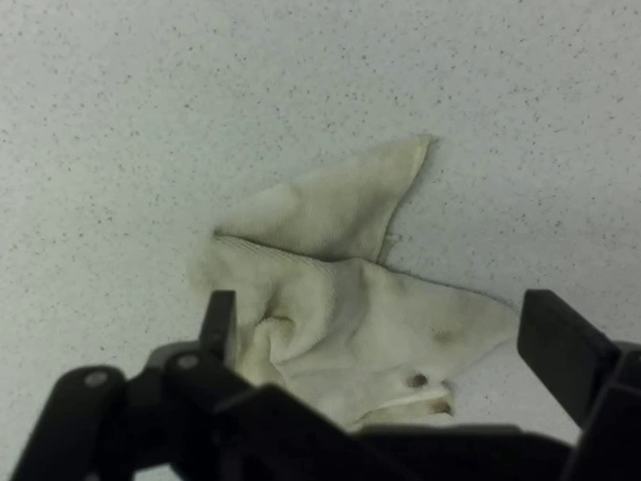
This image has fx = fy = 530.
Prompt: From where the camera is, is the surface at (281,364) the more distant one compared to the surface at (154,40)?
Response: yes

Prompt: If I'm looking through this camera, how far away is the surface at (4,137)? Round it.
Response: It's roughly 28 cm from the lens.

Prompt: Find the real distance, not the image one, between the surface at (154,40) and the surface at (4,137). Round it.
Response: Roughly 10 cm in a straight line.

